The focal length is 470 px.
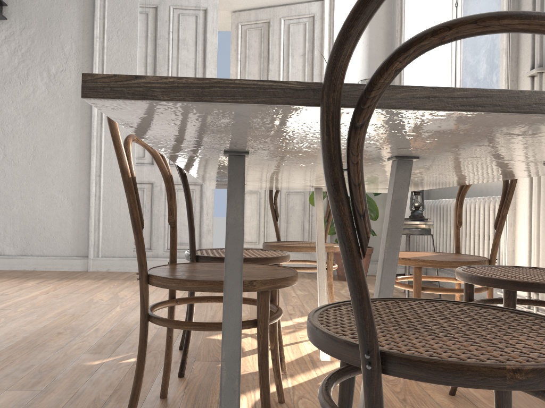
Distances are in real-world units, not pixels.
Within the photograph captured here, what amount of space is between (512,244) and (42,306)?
280 cm

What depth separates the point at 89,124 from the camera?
467cm

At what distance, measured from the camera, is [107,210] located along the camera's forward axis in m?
4.67

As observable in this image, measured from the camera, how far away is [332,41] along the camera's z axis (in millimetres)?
4787

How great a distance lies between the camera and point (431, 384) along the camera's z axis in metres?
1.73

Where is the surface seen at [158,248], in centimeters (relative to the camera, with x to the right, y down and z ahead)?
(-114, 40, 472)

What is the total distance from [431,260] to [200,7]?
154 inches

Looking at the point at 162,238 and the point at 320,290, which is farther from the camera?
the point at 162,238

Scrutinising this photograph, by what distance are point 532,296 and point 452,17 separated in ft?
10.3

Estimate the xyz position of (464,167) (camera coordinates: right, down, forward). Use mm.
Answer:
(507, -107, 1243)

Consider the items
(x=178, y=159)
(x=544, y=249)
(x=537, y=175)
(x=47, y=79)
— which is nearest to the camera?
(x=178, y=159)

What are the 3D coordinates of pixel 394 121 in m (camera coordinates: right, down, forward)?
(0.17, -0.12, 0.65)

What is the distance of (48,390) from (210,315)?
1248 millimetres

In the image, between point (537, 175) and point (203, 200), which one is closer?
point (537, 175)

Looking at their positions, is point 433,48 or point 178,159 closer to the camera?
point 433,48

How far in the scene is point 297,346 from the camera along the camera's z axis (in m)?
2.18

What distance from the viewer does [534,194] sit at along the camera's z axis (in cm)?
242

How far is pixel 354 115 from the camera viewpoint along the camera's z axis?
0.55 metres

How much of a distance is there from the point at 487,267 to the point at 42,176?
168 inches

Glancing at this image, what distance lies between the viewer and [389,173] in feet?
4.82

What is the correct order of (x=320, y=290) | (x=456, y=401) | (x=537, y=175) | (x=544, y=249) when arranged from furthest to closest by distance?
(x=544, y=249) → (x=320, y=290) → (x=456, y=401) → (x=537, y=175)

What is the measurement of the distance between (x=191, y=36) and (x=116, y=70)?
32.2 inches

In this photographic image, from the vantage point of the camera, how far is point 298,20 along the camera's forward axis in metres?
4.94
